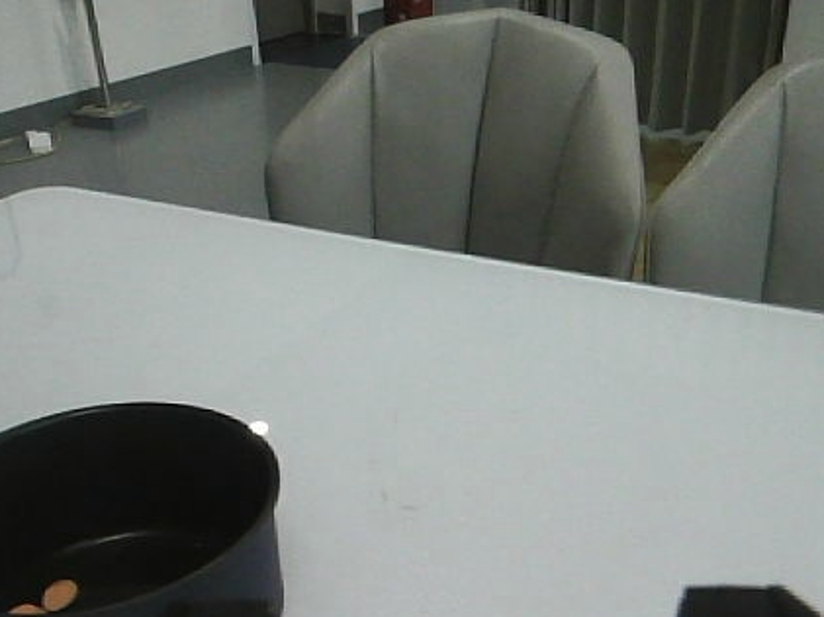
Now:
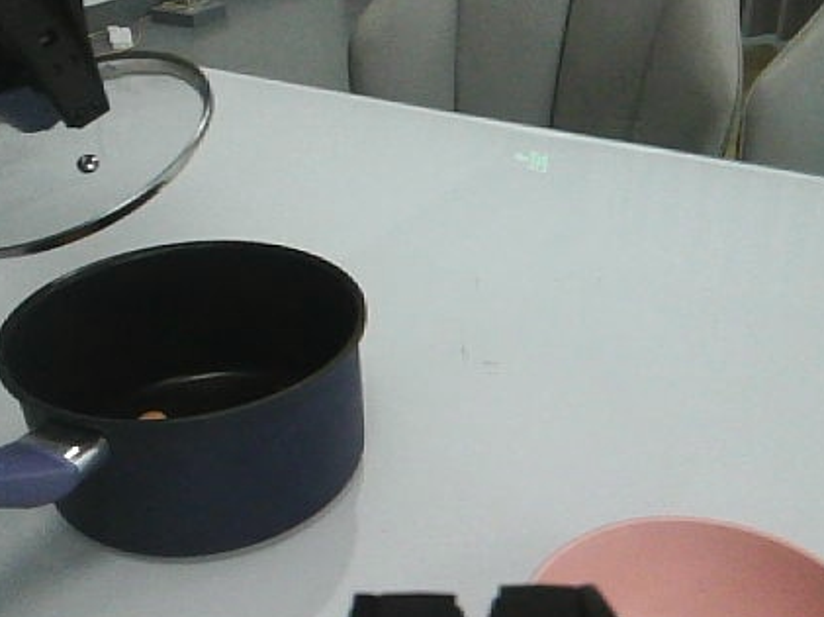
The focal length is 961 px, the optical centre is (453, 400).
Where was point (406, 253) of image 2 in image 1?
[324, 390]
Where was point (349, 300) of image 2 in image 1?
[261, 465]
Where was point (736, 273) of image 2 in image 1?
[648, 401]
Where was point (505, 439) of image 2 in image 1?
[427, 591]
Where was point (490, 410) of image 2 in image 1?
[411, 559]
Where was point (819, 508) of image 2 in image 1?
out of view
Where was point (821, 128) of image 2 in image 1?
[721, 245]
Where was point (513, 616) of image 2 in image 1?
on the gripper
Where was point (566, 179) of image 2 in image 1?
[481, 306]
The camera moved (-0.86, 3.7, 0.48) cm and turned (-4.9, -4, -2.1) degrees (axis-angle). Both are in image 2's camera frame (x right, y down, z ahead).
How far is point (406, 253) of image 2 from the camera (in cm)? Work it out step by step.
Same point in image 1: (324, 390)
Lens distortion: small
Corrected for the turn = (324, 390) rotated by (4.9, 4, 2.1) degrees = (393, 304)
Shift in y = 304 - 253 = 51 px
Pixels from centre = 304 - 400 = -96 px
Depth = (focal length * move down - pixels from centre * move ahead) / shift = (961 * 3.7 - (-96) * 0.48) / 51 = (3555.7 - (-46.08)) / 51 = 3601.78 / 51 = 70.6 cm
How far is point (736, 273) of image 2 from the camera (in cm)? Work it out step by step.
Same point in image 1: (648, 401)
Lens distortion: small
Corrected for the turn = (648, 401) rotated by (4.9, 4, 2.1) degrees = (721, 326)
Shift in y = 326 - 273 = 53 px
Pixels from centre = 326 - 400 = -74 px
Depth = (focal length * move down - pixels from centre * move ahead) / shift = (961 * 3.7 - (-74) * 0.48) / 53 = (3555.7 - (-35.52)) / 53 = 3591.22 / 53 = 67.8 cm
